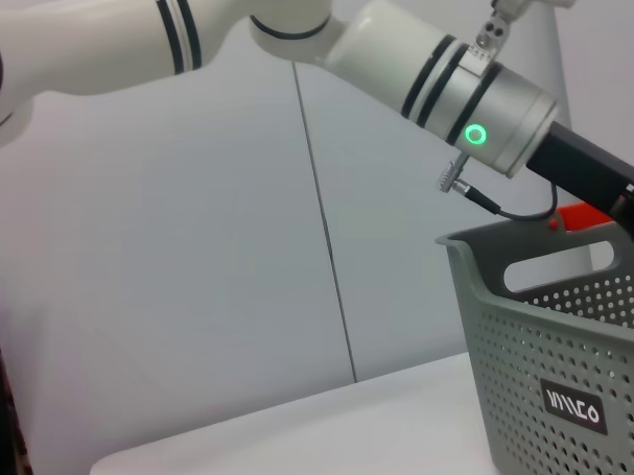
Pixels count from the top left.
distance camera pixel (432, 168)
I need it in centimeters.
85.2 centimeters.
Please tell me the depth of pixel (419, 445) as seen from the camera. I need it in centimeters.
60.0 centimeters.
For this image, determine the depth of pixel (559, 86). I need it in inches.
34.3 inches.
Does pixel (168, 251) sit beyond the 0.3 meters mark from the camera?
Yes.
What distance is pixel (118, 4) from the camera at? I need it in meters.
0.399 meters.
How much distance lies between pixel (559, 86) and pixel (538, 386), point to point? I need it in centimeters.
58.8 centimeters.
